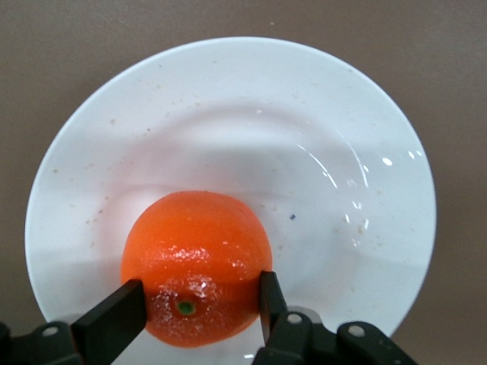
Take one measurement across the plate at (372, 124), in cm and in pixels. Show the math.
Real span ≈ 21.3 cm
Edges: (36, 174), (435, 191)
Span in pixels = √((435 - 36)² + (191 - 174)²) = 399 px
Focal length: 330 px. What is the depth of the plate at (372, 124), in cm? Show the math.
Depth = focal length × real span / span in pixels = 330 × 21.3 / 399 = 17.6 cm
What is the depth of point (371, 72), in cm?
20.1
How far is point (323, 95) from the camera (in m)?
0.174
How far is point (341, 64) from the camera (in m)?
0.158
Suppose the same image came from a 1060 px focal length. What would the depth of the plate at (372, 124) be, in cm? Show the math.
Depth = focal length × real span / span in pixels = 1060 × 21.3 / 399 = 56.6 cm
